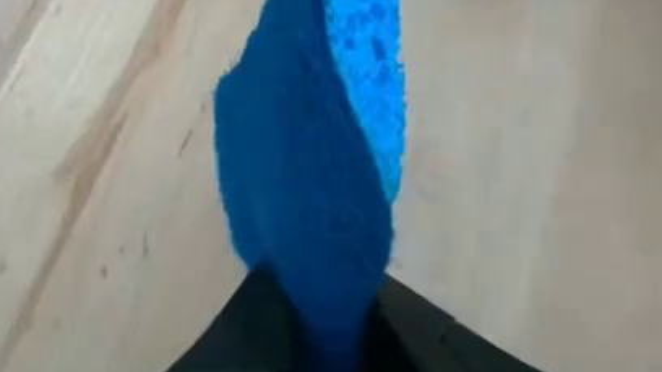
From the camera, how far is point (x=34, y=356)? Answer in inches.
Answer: Looks like 5.6 in.
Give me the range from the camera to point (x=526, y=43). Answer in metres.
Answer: 0.185 m or so.
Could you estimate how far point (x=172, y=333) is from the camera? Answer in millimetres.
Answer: Looks like 147 mm.
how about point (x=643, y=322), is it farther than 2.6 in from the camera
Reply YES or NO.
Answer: YES
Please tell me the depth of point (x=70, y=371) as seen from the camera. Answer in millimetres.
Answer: Depth: 142 mm.
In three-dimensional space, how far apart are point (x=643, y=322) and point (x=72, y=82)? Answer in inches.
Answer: ~7.5 in
